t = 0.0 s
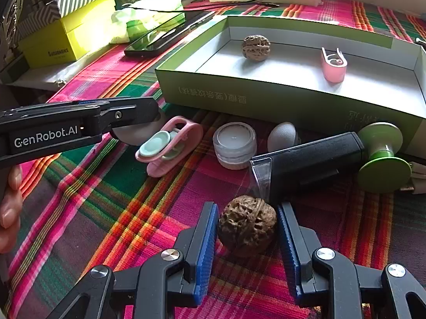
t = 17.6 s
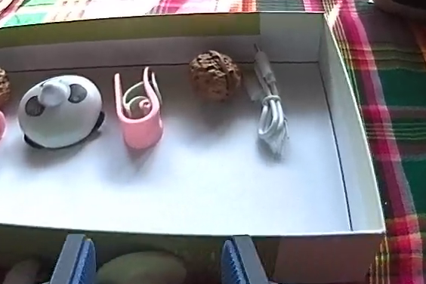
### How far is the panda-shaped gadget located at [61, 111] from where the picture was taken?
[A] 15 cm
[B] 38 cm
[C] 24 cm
C

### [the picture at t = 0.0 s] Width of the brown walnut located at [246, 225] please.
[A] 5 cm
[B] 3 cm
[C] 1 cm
B

